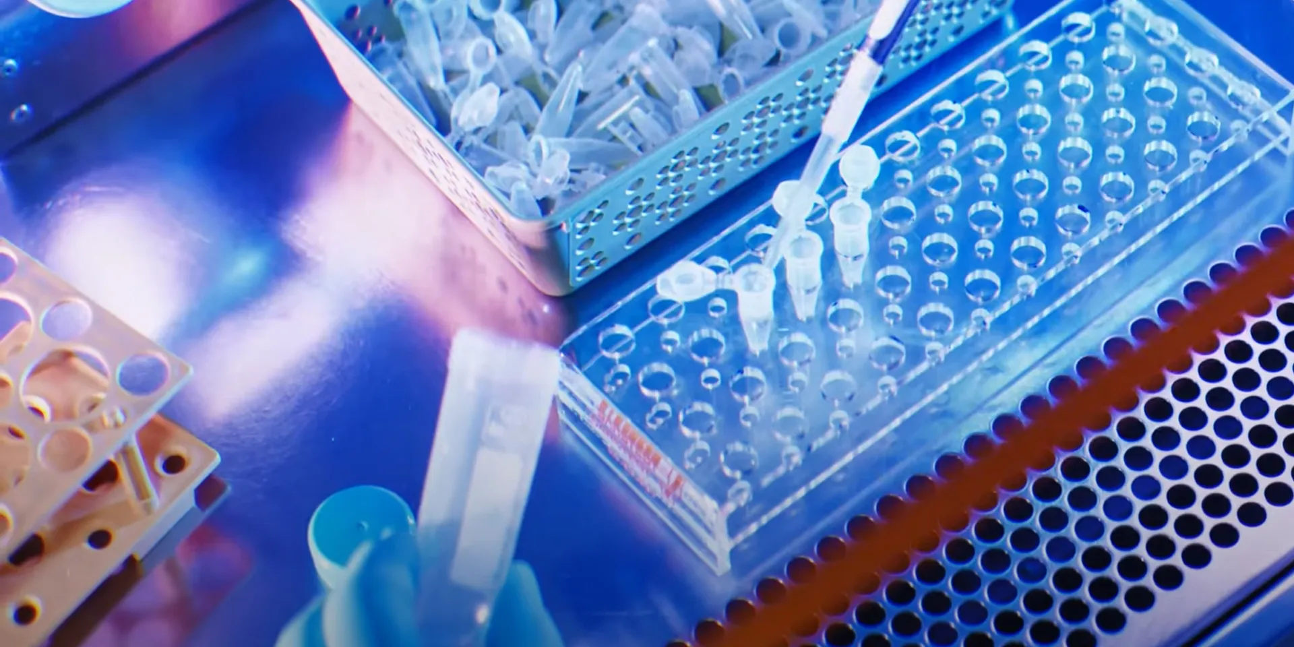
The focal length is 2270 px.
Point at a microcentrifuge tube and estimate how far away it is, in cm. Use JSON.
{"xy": [755, 303], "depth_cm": 77.3}
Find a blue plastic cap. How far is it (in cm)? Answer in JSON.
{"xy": [354, 527], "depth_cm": 73.9}
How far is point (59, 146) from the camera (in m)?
0.863
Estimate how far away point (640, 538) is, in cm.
76.8
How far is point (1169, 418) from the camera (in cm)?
76.8
